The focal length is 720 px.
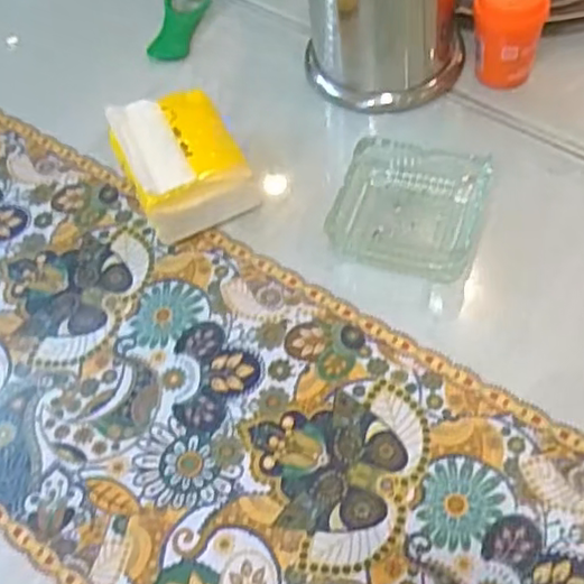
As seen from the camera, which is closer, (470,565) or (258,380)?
(470,565)

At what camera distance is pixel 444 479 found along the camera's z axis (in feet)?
1.46

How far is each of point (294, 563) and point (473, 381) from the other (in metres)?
0.17

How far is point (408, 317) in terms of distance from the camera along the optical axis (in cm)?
51.5

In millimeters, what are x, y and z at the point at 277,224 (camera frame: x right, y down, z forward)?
(-11, -54, 579)

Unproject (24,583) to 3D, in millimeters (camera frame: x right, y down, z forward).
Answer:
(-164, 179, 443)

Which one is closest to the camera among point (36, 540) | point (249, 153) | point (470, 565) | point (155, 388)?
point (470, 565)

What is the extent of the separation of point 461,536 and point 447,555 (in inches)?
0.56

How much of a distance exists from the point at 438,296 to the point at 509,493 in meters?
0.15

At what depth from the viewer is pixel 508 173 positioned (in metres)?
0.57

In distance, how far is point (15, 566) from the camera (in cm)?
44.8

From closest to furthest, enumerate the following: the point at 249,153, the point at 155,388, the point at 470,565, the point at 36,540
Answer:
the point at 470,565 < the point at 36,540 < the point at 155,388 < the point at 249,153

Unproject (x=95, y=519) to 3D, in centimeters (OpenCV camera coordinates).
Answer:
(-12.5, 14.5, 46.0)

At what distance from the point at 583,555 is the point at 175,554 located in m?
0.24

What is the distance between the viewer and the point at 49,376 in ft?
1.71

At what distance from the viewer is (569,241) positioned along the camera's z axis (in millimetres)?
530

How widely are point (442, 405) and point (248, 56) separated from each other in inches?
15.96

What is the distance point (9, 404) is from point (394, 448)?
0.27 m

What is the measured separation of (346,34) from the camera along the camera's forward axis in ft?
2.02

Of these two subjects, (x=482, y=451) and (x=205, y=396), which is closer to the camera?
(x=482, y=451)

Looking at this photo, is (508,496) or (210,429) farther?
(210,429)

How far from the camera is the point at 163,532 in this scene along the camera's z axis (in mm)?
449

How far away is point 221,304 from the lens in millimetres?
542
